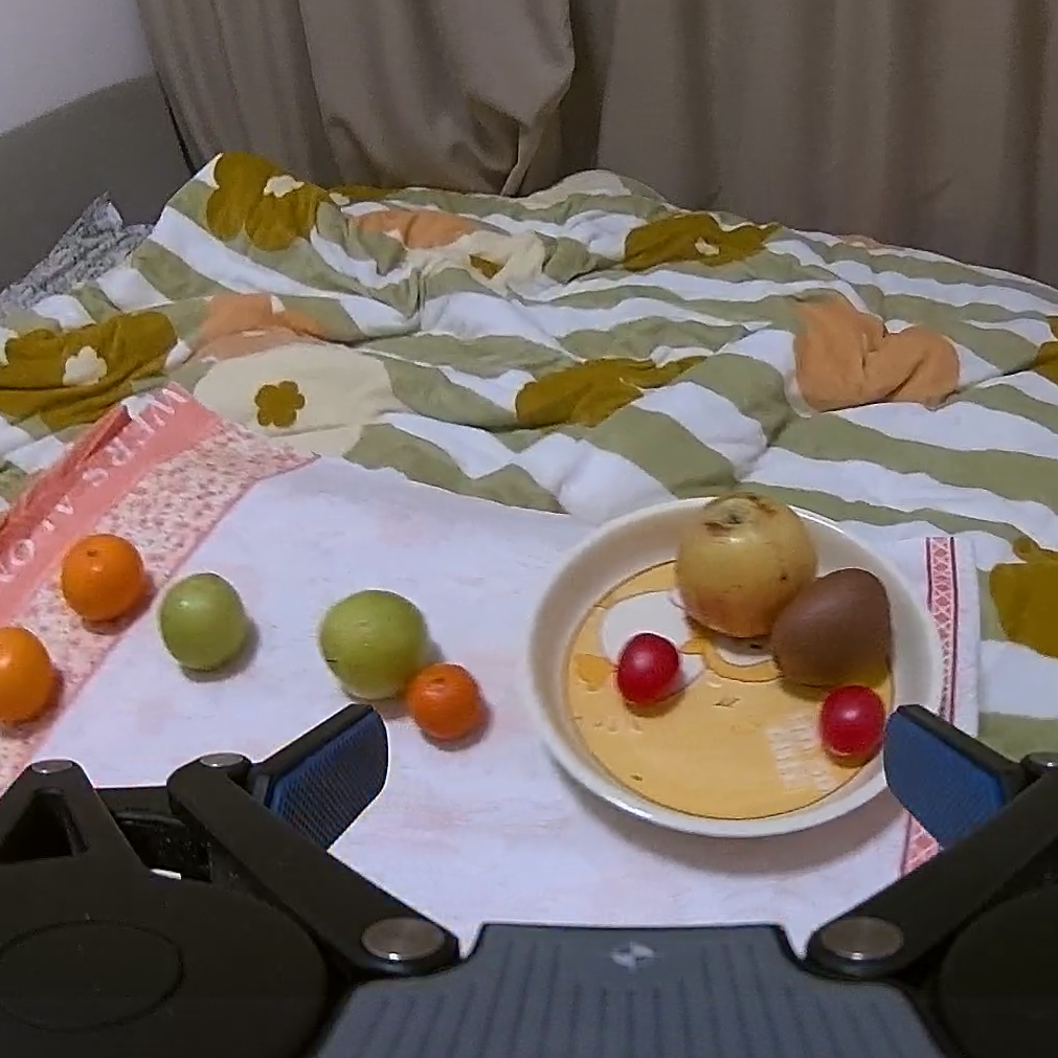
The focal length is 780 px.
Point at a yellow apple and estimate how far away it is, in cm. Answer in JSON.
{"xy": [745, 565], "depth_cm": 36.7}
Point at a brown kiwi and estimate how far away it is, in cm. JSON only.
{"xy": [831, 628], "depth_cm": 35.1}
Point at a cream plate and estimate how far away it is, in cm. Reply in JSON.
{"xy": [578, 565], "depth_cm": 40.7}
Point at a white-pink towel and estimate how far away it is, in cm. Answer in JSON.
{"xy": [463, 827], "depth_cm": 32.9}
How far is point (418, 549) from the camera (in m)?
0.462
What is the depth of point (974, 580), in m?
0.429
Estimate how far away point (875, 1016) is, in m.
0.047
